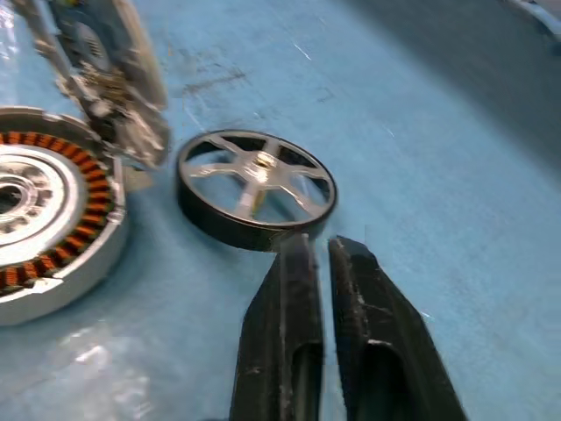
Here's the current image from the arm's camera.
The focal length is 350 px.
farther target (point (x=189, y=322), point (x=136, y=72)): Point (x=189, y=322)
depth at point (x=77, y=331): 145 mm
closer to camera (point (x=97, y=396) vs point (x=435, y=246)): Point (x=97, y=396)
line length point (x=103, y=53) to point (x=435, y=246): 197 mm
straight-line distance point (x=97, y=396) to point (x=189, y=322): 44 mm
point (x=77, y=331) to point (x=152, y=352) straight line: 33 mm
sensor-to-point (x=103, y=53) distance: 120 mm
